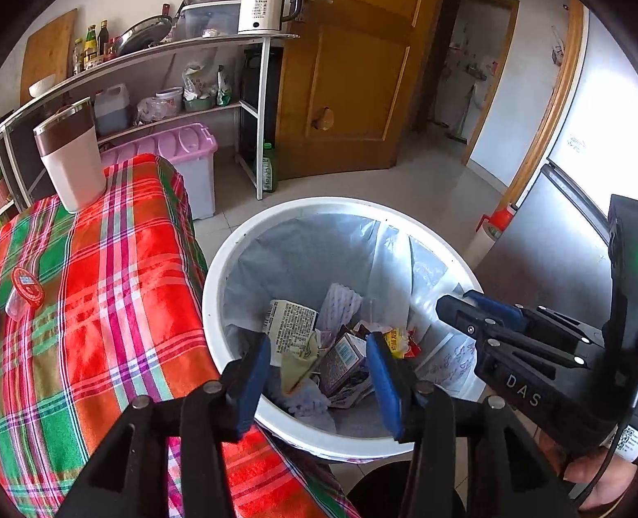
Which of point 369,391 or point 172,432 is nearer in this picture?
point 172,432

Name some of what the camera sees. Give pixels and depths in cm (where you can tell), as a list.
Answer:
- red lid (27, 281)
- white trash bin (221, 278): 17.3 cm
- red-green plaid cloth (94, 278)
- tumbler (71, 154)
- yellow-green wrapper (297, 361)

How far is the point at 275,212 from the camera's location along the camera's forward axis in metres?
0.234

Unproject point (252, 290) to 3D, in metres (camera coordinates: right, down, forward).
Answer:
(-0.063, 0.029, 0.233)

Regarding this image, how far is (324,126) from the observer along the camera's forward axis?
1.099 meters

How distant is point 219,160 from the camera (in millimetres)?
1226

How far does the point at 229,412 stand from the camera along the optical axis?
0.064 m

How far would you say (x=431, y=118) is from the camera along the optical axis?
2.392 meters

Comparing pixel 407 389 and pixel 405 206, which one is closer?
pixel 407 389

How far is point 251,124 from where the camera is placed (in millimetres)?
1021

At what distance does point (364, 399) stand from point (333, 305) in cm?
11.4

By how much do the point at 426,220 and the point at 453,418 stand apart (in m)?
1.284

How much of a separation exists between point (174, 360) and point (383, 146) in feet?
4.914

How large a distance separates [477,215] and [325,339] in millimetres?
1558

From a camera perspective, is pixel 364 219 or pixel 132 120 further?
pixel 132 120

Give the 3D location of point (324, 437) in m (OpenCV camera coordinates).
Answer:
(0.003, 0.094, 0.109)

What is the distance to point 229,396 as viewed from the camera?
0.222 feet

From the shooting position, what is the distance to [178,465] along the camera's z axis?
88 mm
